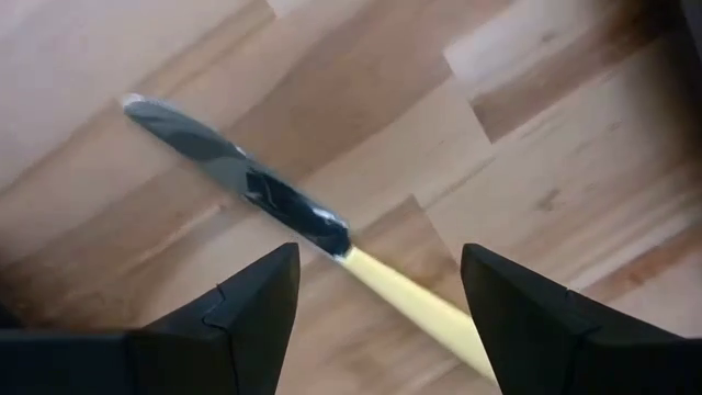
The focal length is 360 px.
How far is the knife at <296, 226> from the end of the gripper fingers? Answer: 5.7 cm.
